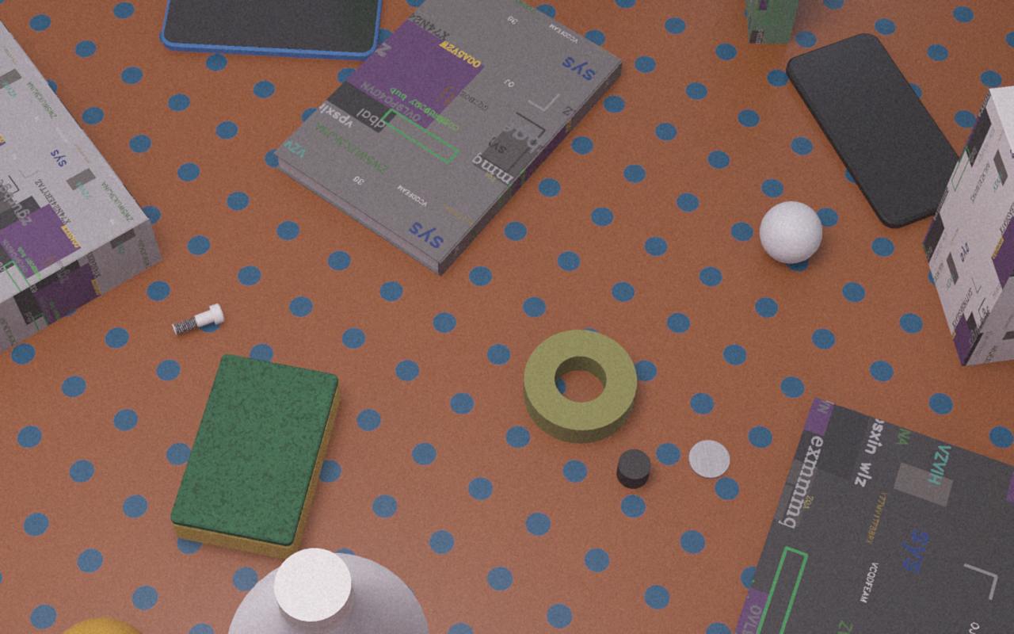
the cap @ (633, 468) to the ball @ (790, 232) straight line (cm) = 18.7
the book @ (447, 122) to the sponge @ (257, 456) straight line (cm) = 27.3
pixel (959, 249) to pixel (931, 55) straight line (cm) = 20.3
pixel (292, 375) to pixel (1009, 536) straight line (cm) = 43.7
